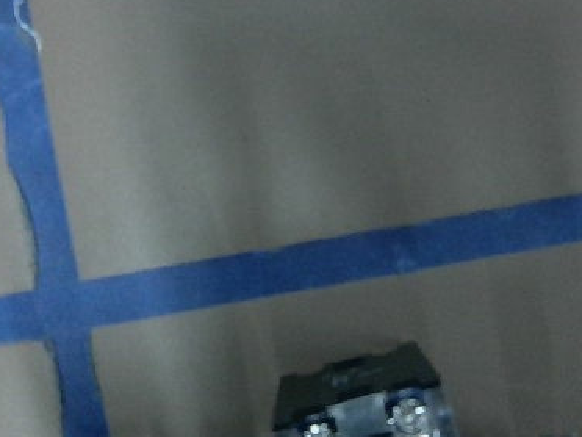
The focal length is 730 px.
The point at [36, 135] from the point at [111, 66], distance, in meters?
0.021 meters
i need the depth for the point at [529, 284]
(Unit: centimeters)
15.1 centimeters
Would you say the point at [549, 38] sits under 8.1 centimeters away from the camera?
Nope
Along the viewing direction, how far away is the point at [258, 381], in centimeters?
15.3 centimeters
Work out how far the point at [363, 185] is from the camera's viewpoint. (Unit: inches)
6.0 inches
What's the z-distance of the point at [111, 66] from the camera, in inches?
6.0 inches
